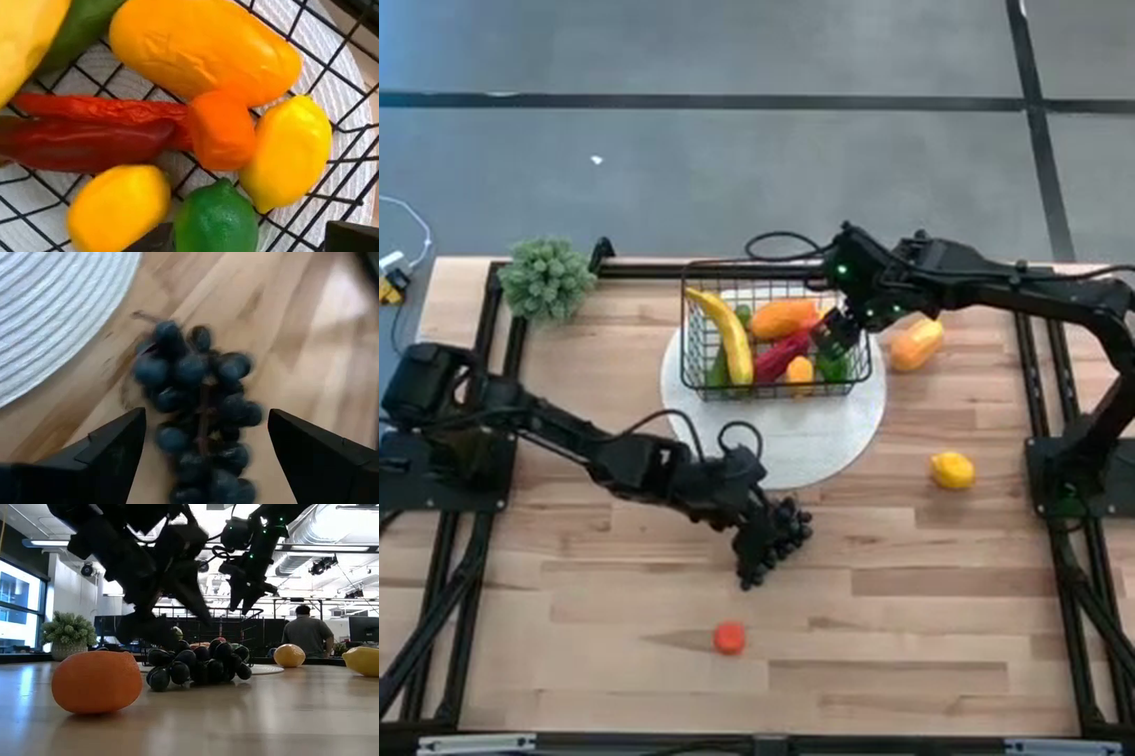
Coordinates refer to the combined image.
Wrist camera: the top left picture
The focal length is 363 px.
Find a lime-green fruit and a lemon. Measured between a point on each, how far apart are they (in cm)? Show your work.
Lime-green fruit: pixel (214, 235), depth ≈ 19.5 cm
Lemon: pixel (289, 150), depth ≈ 20.1 cm
Difference in the image plane ≈ 6.2 cm
Depth difference = 20.1 − 19.5 = 0.6 cm
Straight-line distance = √(difference in the image plane² + depth difference²) = √(6.2² + 0.6²) = 6.2 cm
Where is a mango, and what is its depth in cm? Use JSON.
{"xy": [202, 45], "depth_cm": 19.8}
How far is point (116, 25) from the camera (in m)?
0.212
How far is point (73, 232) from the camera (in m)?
0.201
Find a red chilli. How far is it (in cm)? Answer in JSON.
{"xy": [78, 140], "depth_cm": 21.2}
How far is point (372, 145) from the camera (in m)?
0.220
